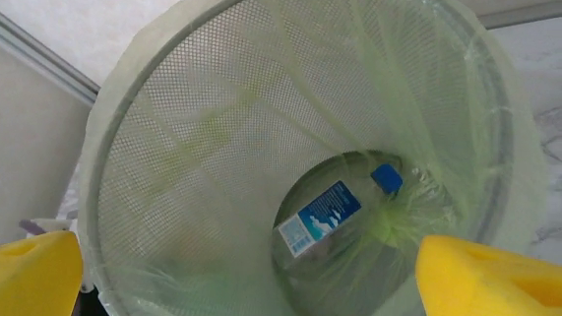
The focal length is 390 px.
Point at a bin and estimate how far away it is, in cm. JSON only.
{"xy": [159, 161], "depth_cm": 33.2}
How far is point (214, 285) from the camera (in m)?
0.321
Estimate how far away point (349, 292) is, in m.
0.416
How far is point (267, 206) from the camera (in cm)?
46.0
